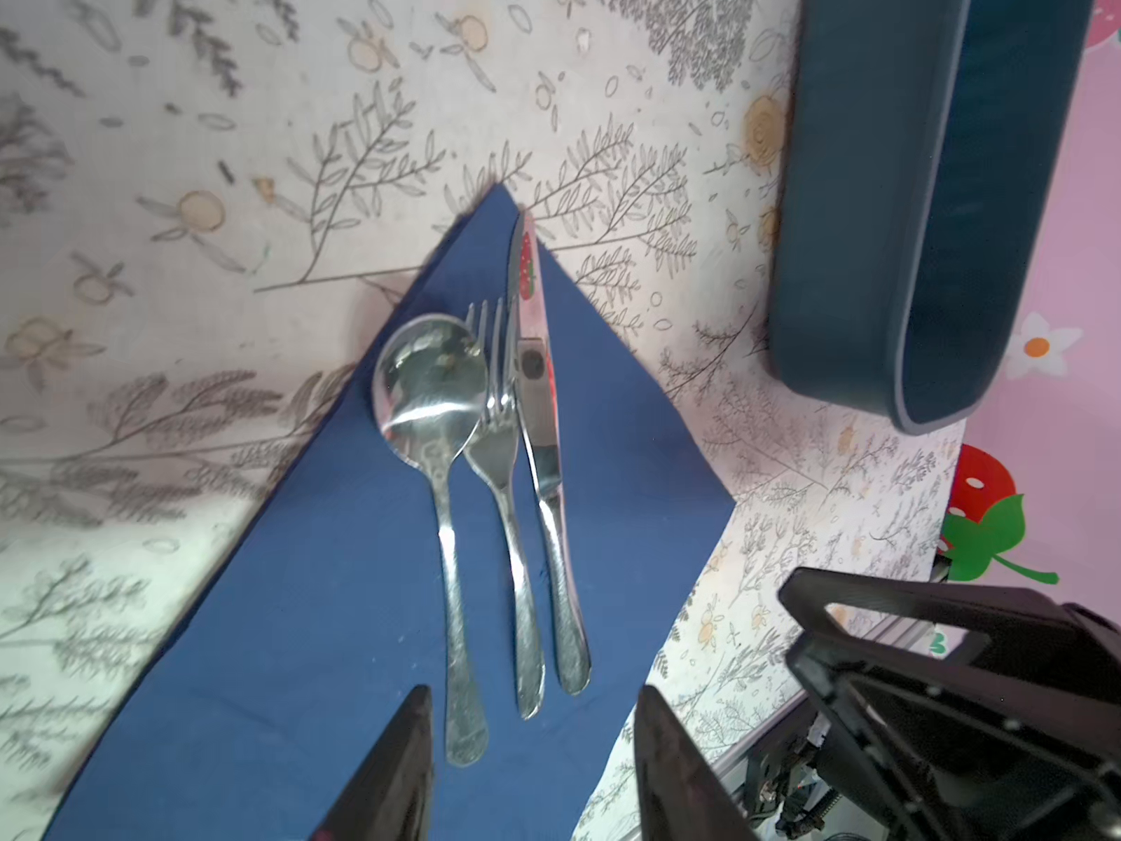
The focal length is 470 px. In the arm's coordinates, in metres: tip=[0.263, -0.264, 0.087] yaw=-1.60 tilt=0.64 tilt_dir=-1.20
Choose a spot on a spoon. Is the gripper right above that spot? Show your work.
Spoon: pixel (433, 386)
Going straight down, the gripper lands at: (400, 561)
Error right in the picture: about 0.006 m
Error up in the picture: about 0.054 m
Picture right, in the arm's axes = (cos(yaw), sin(yaw)) = (cos(-1.60), sin(-1.60)) = (-0.029, -1.000)
Picture up, in the arm's axes = (-sin(yaw), cos(yaw)) = (1.000, -0.029)
Move = error right * picture right + error up * picture up = 0.006 * (-0.029, -1.000) + 0.054 * (1.000, -0.029) = (0.054, -0.008) m
New position = tip + move = (0.263, -0.264) + (0.054, -0.008) = (0.317, -0.272) m
Length of the move = sqrt(0.054^2 + (-0.008)^2) = 0.055 m
Lined up (within 0.02 m)? 0.055 >= 0.02, so no
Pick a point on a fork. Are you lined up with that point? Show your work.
Fork: pixel (510, 510)
Going straight down, the gripper lands at: (400, 561)
Error right in the picture: about 0.041 m
Error up in the picture: about 0.007 m
Picture right, in the arm's axes = (cos(yaw), sin(yaw)) = (cos(-1.60), sin(-1.60)) = (-0.029, -1.000)
Picture up, in the arm's axes = (-sin(yaw), cos(yaw)) = (1.000, -0.029)
Move = error right * picture right + error up * picture up = 0.041 * (-0.029, -1.000) + 0.007 * (1.000, -0.029) = (0.006, -0.041) m
New position = tip + move = (0.263, -0.264) + (0.006, -0.041) = (0.269, -0.305) m
Length of the move = sqrt(0.006^2 + (-0.041)^2) = 0.041 m
Lined up (within 0.02 m)? 0.041 >= 0.02, so no
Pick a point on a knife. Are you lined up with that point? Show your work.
Knife: pixel (547, 436)
Going straight down, the gripper lands at: (400, 561)
Error right in the picture: about 0.057 m
Error up in the picture: about 0.032 m
Picture right, in the arm's axes = (cos(yaw), sin(yaw)) = (cos(-1.60), sin(-1.60)) = (-0.029, -1.000)
Picture up, in the arm's axes = (-sin(yaw), cos(yaw)) = (1.000, -0.029)
Move = error right * picture right + error up * picture up = 0.057 * (-0.029, -1.000) + 0.032 * (1.000, -0.029) = (0.030, -0.058) m
New position = tip + move = (0.263, -0.264) + (0.030, -0.058) = (0.293, -0.322) m
Length of the move = sqrt(0.030^2 + (-0.058)^2) = 0.065 m
Lined up (within 0.02 m)? 0.065 >= 0.02, so no
